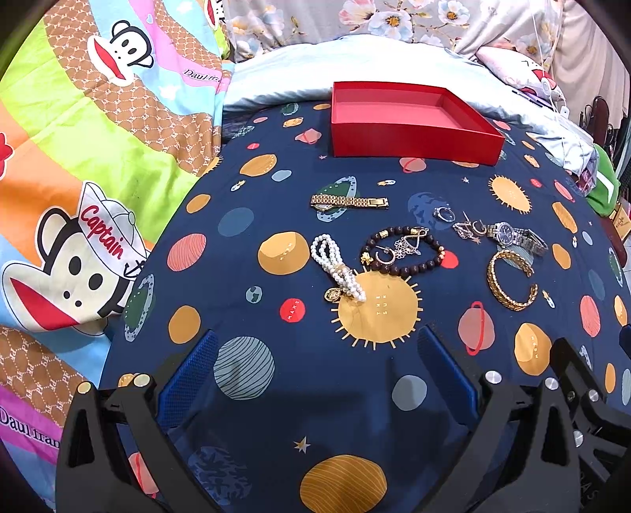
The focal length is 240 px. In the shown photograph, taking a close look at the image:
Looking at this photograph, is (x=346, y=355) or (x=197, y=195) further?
(x=197, y=195)

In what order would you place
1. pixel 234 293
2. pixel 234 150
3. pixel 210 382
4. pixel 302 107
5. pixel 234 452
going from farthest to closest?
pixel 302 107 > pixel 234 150 > pixel 234 293 > pixel 210 382 > pixel 234 452

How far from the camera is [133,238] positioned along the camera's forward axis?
269mm

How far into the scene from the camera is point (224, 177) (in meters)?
0.30

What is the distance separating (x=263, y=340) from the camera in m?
0.17

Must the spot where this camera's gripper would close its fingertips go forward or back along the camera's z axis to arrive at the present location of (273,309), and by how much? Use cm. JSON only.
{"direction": "forward", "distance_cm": 5.2}

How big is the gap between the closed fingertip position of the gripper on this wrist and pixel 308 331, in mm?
44

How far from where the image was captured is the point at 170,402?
61 mm

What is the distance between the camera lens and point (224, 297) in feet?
0.63

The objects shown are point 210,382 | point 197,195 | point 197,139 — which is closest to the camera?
point 210,382

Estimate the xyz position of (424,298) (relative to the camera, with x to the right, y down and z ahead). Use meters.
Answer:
(0.084, 0.033, 0.174)

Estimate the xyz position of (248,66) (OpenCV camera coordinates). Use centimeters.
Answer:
(-25.8, -72.4, 68.9)

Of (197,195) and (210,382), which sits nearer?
(210,382)

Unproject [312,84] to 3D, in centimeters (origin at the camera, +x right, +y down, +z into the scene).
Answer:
(-0.6, -37.1, 42.8)

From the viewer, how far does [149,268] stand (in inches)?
8.75

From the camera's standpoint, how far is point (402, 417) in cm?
12.5

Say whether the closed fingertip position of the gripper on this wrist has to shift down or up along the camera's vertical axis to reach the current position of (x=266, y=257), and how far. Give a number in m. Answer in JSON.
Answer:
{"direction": "up", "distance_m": 0.034}

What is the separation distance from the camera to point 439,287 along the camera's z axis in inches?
6.98

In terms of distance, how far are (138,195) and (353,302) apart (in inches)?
12.91

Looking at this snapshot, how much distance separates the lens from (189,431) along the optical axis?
0.13 m

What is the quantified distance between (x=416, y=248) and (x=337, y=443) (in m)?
0.16

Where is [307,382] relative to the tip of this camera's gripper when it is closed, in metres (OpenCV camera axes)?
(-0.005, 0.049, 0.017)

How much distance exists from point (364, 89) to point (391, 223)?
1.164 ft

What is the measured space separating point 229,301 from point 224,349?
41 mm

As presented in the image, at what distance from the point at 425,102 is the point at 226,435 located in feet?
1.97

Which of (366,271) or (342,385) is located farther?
(366,271)

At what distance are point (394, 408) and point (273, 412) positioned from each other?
8.0 centimetres
